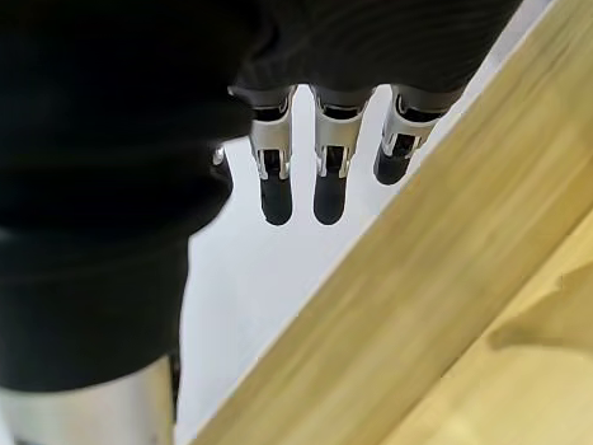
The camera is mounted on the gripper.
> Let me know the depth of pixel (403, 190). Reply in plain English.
It's roughly 7 inches from the lens.
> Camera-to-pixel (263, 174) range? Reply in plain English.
Estimated at 5 inches.
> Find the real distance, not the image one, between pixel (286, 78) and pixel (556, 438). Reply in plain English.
About 4 inches.
